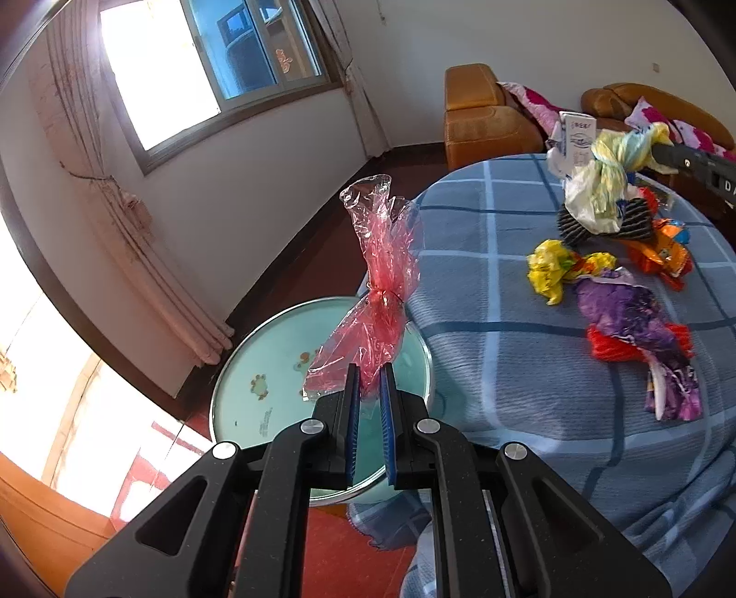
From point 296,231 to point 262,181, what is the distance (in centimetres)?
39.4

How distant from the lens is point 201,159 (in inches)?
38.48

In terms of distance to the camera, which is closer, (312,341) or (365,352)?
(365,352)

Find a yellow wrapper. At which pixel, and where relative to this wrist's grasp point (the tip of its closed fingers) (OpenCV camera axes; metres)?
[552, 272], offset (0.167, -0.062, 0.087)

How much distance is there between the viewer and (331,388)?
0.415 ft

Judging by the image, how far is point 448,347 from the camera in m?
0.220

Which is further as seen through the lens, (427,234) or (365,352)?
(427,234)

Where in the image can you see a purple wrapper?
(639, 331)

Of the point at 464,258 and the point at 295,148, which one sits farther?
the point at 295,148

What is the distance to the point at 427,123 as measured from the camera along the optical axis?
2.169 m

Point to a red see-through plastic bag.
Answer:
(384,284)

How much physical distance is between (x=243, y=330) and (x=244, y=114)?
3.668 ft

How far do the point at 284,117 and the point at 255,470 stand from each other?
183.5 centimetres

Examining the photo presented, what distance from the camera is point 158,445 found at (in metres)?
0.907

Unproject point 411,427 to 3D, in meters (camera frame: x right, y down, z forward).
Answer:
(0.013, 0.038, 0.080)

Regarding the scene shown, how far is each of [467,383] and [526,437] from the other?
0.063m

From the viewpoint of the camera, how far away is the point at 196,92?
35.09 inches

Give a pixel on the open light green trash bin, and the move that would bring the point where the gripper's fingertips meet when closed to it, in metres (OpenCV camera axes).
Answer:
(276, 367), offset (-0.117, 0.048, 0.209)

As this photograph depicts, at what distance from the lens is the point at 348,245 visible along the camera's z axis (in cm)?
161.9

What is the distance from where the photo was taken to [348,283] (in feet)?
4.475

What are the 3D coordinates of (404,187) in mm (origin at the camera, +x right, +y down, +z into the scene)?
(273, -872, 2021)
